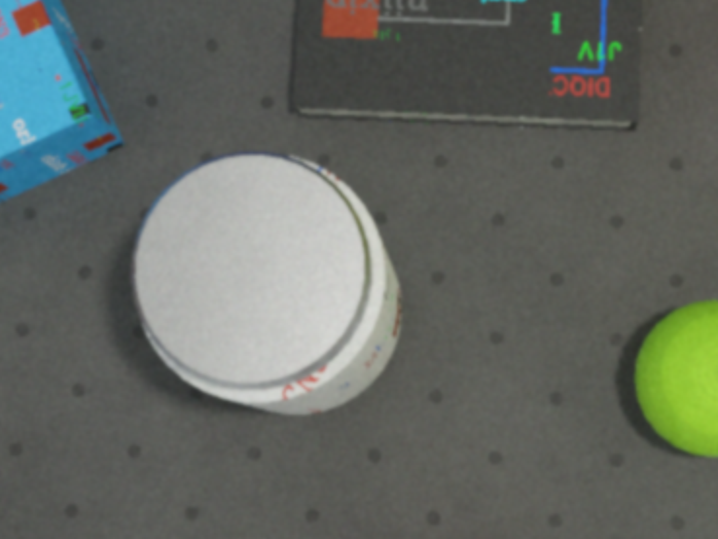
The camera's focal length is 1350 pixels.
Operator: The point at column 302, row 265 or the point at column 417, row 74: which one is farther away from the camera?
Robot: the point at column 417, row 74
Operator: what depth is the jar near column 267, row 283 at
Robot: 463mm
Operator: Tell me if the point at column 220, row 368 is farther away than the point at column 368, row 183.
Robot: nope
Operator: Which is nearer in depth, the point at column 374, row 109 or the point at column 162, row 314?
Robot: the point at column 162, row 314
Operator: Say whether the point at column 452, row 397 is located less than 1100mm from the camera that shot this.
Robot: yep
